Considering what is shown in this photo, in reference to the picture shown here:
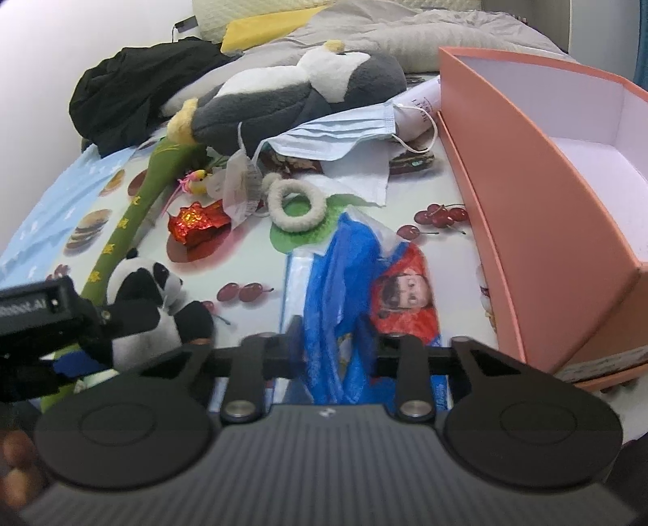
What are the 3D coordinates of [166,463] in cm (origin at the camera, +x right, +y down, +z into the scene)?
(-2.8, 3.7, 3.6)

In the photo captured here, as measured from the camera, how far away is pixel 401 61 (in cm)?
52.1

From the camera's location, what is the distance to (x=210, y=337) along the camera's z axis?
19.8cm

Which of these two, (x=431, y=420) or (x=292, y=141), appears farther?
(x=292, y=141)

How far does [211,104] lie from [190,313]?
24.7cm

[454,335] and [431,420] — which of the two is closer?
[431,420]

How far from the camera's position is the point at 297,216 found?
0.870ft

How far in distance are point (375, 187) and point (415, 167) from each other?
0.194 ft

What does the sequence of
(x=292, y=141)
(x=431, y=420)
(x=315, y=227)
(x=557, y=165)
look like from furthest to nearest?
1. (x=292, y=141)
2. (x=315, y=227)
3. (x=557, y=165)
4. (x=431, y=420)

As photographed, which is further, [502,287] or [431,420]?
[502,287]

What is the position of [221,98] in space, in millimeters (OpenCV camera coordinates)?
(-128, -178, 306)

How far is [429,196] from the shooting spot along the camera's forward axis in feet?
0.894

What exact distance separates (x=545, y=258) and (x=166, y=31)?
2.384 m

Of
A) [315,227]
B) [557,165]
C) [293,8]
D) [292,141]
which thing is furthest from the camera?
[293,8]

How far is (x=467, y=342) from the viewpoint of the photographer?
0.084 m

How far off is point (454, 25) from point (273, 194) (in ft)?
2.064

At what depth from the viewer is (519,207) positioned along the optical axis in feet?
0.442

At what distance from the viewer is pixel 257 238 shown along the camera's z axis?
27.0cm

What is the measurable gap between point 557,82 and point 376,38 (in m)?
0.394

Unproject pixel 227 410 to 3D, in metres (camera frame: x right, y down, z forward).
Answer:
(-0.022, 0.034, 0.054)

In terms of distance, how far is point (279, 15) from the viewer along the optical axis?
135.7cm

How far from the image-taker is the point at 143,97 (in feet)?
1.842

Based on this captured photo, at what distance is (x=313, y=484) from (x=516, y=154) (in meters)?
0.162
